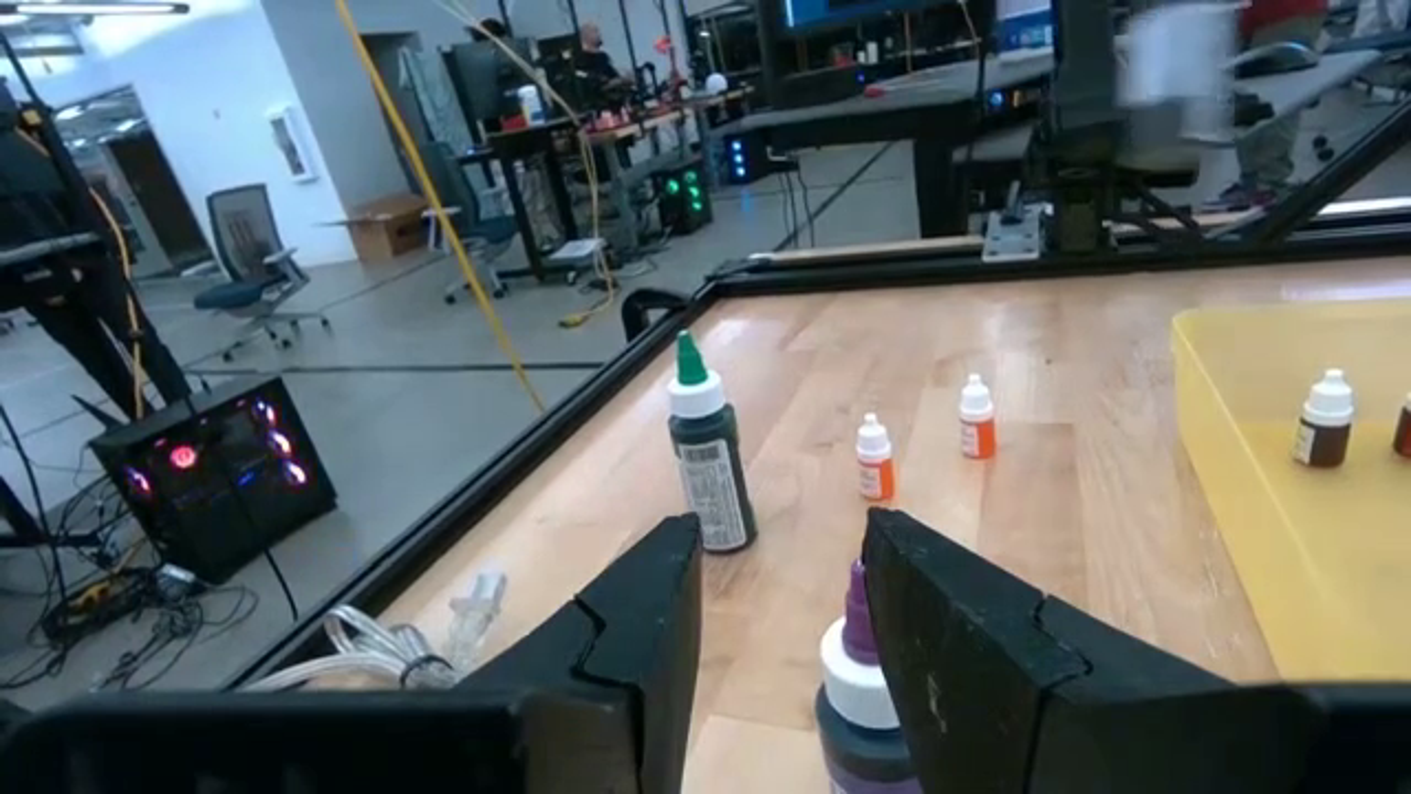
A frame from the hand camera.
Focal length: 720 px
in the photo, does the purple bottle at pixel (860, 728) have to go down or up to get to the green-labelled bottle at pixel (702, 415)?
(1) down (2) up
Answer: 2
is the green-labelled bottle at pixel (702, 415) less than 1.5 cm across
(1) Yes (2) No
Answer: 2
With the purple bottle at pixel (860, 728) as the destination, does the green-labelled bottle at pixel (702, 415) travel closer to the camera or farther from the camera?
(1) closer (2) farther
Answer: 1
